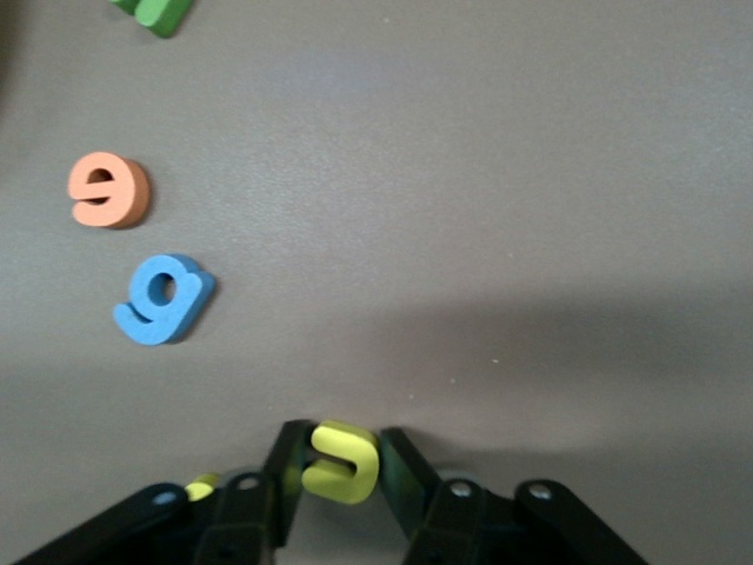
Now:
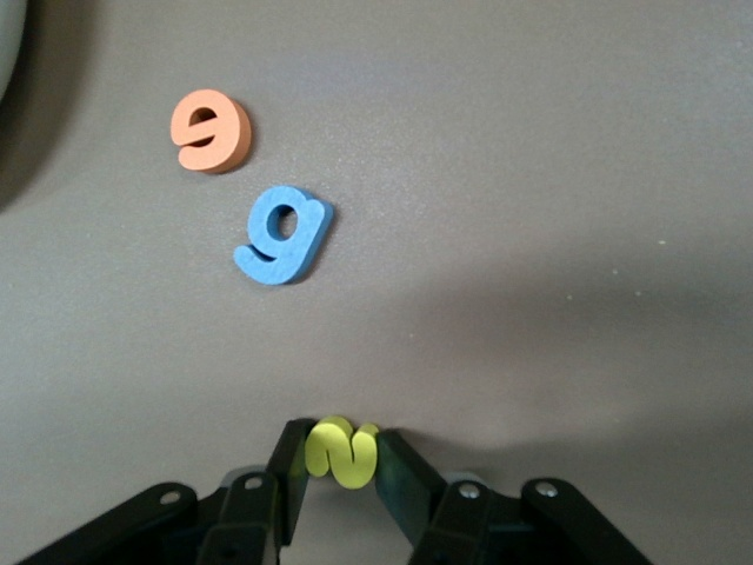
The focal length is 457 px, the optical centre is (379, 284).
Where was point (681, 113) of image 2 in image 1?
[529, 245]
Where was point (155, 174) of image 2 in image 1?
[52, 220]
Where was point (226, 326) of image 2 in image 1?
[103, 375]
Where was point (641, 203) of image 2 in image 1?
[487, 319]
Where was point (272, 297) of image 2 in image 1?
[150, 354]
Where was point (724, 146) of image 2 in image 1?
[560, 280]
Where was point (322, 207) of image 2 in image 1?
[201, 282]
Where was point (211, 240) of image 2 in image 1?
[98, 291]
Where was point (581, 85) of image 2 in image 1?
[448, 205]
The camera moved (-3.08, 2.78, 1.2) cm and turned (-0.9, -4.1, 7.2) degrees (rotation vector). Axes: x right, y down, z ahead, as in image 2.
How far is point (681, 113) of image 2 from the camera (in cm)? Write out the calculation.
In image 1: (529, 245)
Lens distortion: small
Corrected for the turn = (529, 245) rotated by (0.9, 4.1, -7.2) degrees = (560, 216)
Parallax in x = 560 - 681 = -121 px
Pixels from centre = 560 - 379 = 181 px
Depth = (focal length * move right - pixels from centre * move ahead) / parallax = (457 * (-3.08) - 181 * 1.2) / (-121) = (-1407.56 - 217.2) / (-121) = -1624.76 / (-121) = 13.4 cm
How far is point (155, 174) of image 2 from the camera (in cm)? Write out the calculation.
In image 1: (52, 220)
Lens distortion: small
Corrected for the turn = (52, 220) rotated by (0.9, 4.1, -7.2) degrees = (93, 254)
Parallax in y = 254 - 174 = 80 px
Pixels from centre = 254 - 284 = -30 px
Depth = (focal length * move down - pixels from centre * move ahead) / parallax = (457 * 2.78 - (-30) * 1.2) / 80 = (1270.46 - (-36)) / 80 = 1306.46 / 80 = 16.3 cm
